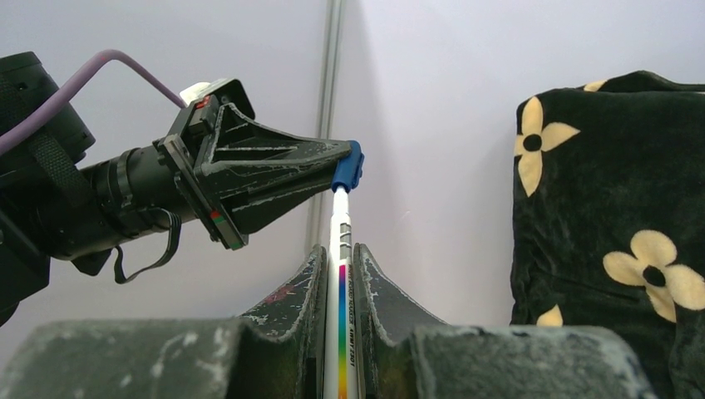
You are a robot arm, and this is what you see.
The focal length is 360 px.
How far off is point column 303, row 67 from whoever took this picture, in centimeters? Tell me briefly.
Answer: The camera sees point column 303, row 67 at a depth of 84.9 centimeters.
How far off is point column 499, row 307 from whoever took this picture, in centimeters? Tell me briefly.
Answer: The camera sees point column 499, row 307 at a depth of 76.2 centimeters.
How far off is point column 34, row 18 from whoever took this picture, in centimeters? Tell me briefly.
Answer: The camera sees point column 34, row 18 at a depth of 46.1 centimeters.
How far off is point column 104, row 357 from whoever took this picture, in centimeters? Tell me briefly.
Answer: The camera sees point column 104, row 357 at a depth of 3.1 centimeters.
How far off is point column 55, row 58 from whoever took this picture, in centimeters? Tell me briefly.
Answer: The camera sees point column 55, row 58 at a depth of 48.5 centimeters.
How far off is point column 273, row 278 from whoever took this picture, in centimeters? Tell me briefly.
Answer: The camera sees point column 273, row 278 at a depth of 93.9 centimeters.
